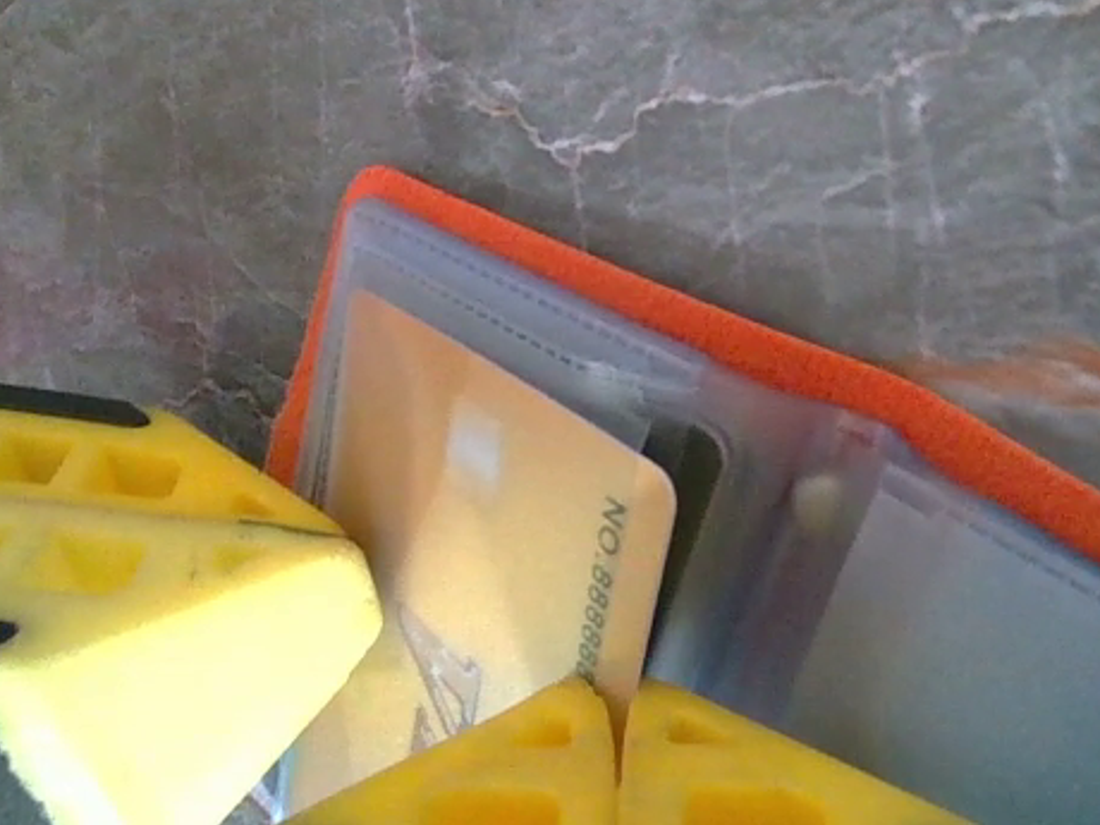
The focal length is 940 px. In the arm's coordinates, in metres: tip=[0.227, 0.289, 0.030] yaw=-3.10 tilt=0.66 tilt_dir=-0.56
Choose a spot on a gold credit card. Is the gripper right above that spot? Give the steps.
Gold credit card: at (460, 536)
Where the gripper would land: (681, 694)
Offset right in the picture ≈ -0.023 m
Offset up in the picture ≈ 0.016 m
Picture right, in the arm's axes = (cos(yaw), sin(yaw)) = (cos(-3.10), sin(-3.10)) = (-0.999, -0.042)
Picture up, in the arm's axes = (-sin(yaw), cos(yaw)) = (0.042, -0.999)
Move = offset right * picture right + offset up * picture up = -0.023 * (-0.999, -0.042) + 0.016 * (0.042, -0.999) = (0.024, -0.015) m
New position = tip + move = (0.227, 0.289) + (0.024, -0.015) = (0.251, 0.274) m
Length of the move = sqrt(0.024^2 + (-0.015)^2) = 0.028 m
Lined up (within 0.02 m)? 0.028 >= 0.02, so no
